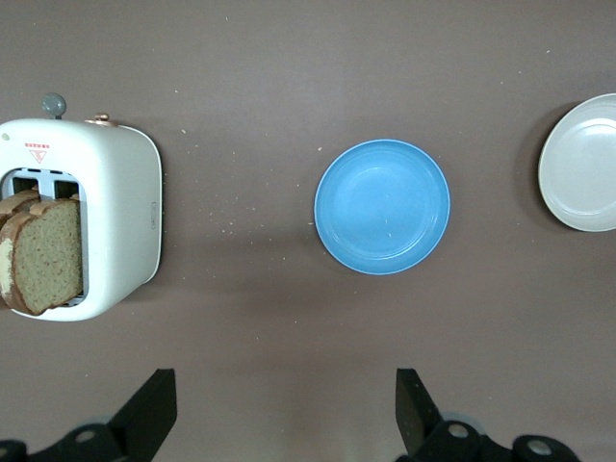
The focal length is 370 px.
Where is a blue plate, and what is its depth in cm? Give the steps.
Pixel: (381, 201)
Endpoints: (315, 206), (449, 206)
Apparent size = 449 - 315 = 134 px
Real size ≈ 19.7 cm
Depth = focal length × real size / apparent size = 370 × 19.7 / 134 = 54.4 cm
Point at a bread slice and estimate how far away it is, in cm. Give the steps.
Pixel: (41, 276)
Endpoints: (38, 202), (42, 312)
Apparent size = √((42 - 38)² + (312 - 202)²) = 110 px
Real size ≈ 10.9 cm
Depth = focal length × real size / apparent size = 370 × 10.9 / 110 = 36.7 cm
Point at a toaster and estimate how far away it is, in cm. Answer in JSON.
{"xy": [101, 159], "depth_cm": 39.0}
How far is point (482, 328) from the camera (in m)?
0.612
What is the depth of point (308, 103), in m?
0.531
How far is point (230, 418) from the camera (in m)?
0.635
